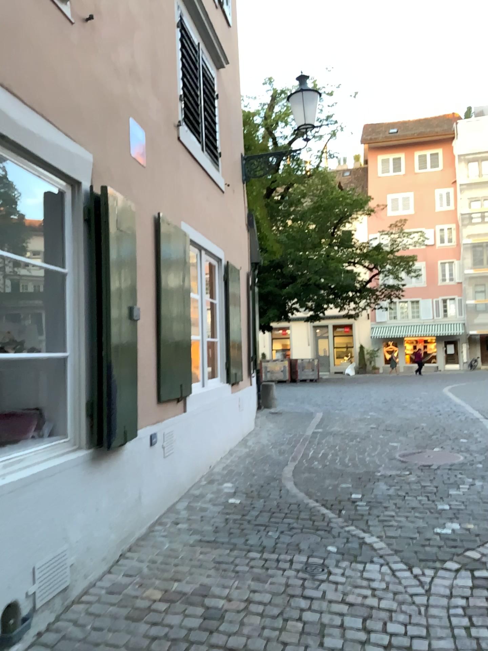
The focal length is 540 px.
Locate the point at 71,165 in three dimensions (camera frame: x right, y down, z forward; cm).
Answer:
(-93, -83, 295)

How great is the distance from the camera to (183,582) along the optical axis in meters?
2.93

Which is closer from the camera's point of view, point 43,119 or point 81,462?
point 43,119

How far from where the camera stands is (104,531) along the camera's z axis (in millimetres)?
3096

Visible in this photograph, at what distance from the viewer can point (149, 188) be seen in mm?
4145

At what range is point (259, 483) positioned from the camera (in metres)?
4.75

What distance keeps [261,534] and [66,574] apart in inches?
53.8

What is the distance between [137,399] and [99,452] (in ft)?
1.60

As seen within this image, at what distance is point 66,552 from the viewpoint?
2680 mm

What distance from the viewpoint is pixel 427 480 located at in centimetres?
478

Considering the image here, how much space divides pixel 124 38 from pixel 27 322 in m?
2.12

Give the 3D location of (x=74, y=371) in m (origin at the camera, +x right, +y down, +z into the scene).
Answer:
(-0.96, 0.30, 3.07)

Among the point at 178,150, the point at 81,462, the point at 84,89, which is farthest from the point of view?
the point at 178,150

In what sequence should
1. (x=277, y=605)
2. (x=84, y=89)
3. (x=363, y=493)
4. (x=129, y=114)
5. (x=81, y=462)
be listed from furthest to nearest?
1. (x=363, y=493)
2. (x=129, y=114)
3. (x=84, y=89)
4. (x=81, y=462)
5. (x=277, y=605)

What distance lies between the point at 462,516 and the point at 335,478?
4.23 ft

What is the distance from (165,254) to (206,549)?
7.23 ft

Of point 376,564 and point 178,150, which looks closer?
point 376,564

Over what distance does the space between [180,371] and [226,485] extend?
1.08m

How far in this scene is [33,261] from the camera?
10.3 ft

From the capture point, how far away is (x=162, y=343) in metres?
4.16

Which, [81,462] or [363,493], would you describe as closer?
[81,462]

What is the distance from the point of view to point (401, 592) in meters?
2.82

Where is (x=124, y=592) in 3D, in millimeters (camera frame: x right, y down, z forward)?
(-615, 1423, 2816)
